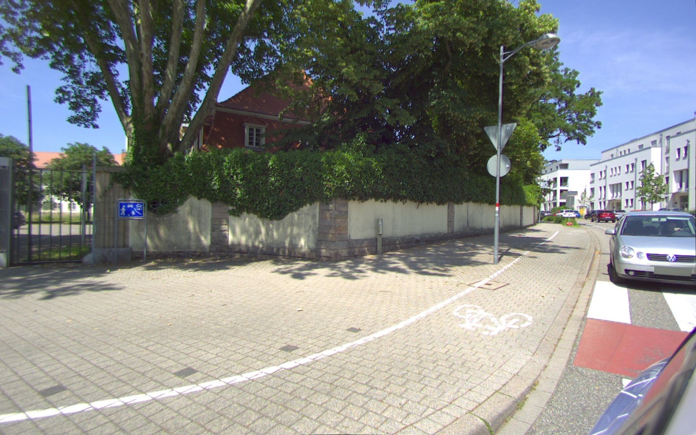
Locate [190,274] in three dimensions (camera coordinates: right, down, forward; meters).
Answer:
(-3.56, 1.38, 8.35)

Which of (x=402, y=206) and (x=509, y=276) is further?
(x=402, y=206)

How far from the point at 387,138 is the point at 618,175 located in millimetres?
67951

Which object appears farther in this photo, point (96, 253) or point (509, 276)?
point (96, 253)

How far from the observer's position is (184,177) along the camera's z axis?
11.6 metres

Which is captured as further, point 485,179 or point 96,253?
point 485,179

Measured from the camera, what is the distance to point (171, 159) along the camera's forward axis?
12.1 meters

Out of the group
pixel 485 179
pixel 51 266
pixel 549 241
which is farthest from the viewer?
pixel 485 179

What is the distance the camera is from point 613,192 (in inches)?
2610

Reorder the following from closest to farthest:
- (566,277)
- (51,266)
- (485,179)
(566,277)
(51,266)
(485,179)

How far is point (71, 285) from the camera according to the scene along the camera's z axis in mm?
7381

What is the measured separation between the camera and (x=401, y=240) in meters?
12.3

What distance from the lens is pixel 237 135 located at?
78.1 ft

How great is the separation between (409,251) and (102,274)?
8434 millimetres

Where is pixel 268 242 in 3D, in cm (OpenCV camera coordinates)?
(-237, 88, 1141)

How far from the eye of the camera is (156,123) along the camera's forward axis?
1395 centimetres

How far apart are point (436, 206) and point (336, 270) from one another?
6.76m

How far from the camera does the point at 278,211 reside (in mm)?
11177

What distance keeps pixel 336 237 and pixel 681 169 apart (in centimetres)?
5850

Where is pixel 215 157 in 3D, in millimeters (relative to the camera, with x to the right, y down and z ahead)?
(-4088, -1737, 11545)

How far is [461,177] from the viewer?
591 inches

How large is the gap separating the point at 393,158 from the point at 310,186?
2.96 meters

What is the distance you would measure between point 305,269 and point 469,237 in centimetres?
929
